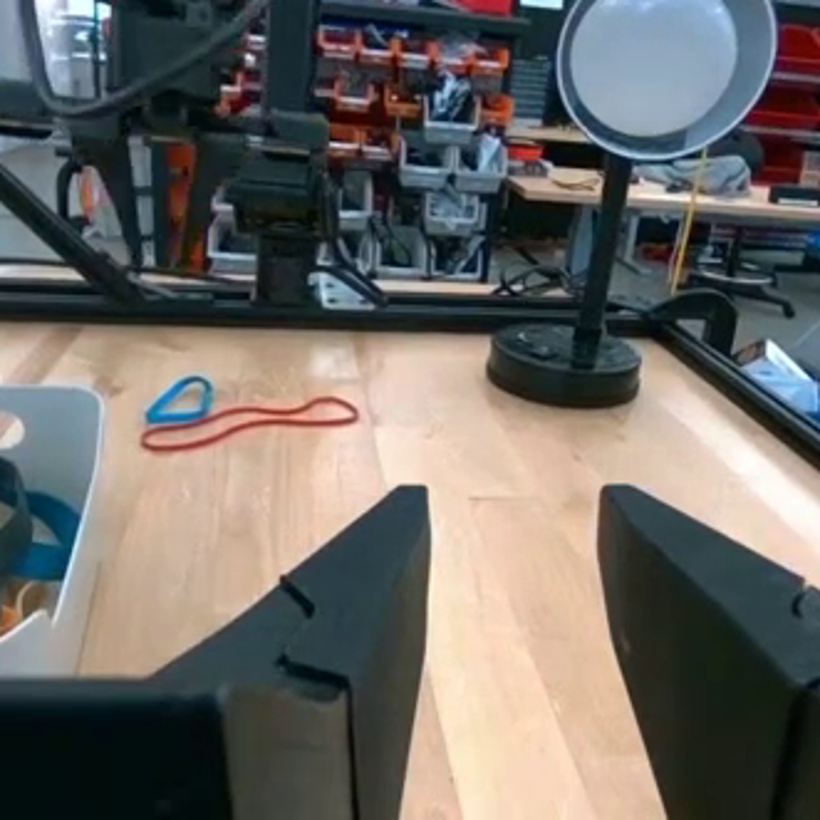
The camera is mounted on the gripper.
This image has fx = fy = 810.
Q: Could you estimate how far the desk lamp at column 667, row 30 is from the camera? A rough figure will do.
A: ~458 mm
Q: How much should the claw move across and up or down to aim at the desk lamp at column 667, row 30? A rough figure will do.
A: 123 mm to the right; 80 mm up
